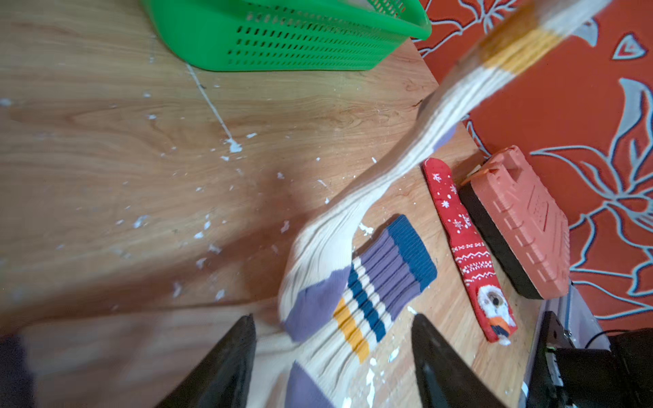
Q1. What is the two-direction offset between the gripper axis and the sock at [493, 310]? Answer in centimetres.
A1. right 19.5, then down 14.8

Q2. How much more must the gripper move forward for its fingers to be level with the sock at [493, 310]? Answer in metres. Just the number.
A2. 0.124

